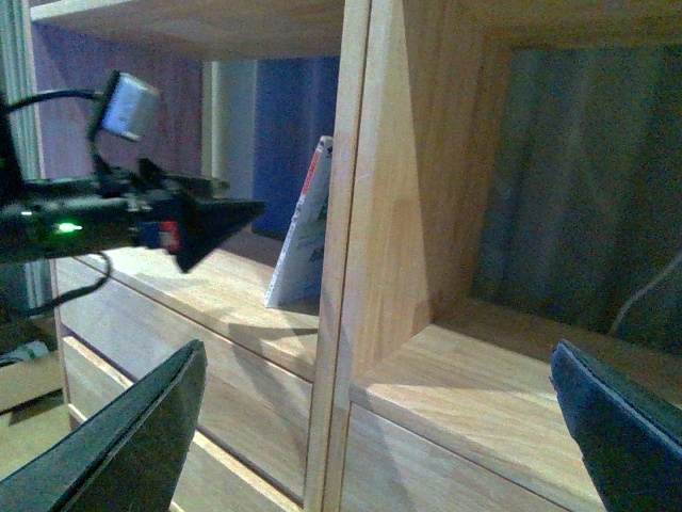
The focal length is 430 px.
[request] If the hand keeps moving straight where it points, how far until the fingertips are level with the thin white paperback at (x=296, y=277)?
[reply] 33.7 cm.
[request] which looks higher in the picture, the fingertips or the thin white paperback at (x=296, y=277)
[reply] The thin white paperback at (x=296, y=277).
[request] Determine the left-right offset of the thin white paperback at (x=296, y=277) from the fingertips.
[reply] 6.0 cm to the left.
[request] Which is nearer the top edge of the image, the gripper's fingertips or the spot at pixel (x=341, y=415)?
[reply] The gripper's fingertips.
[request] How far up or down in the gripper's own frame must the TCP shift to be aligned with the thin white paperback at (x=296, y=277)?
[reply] 19.2 cm down.
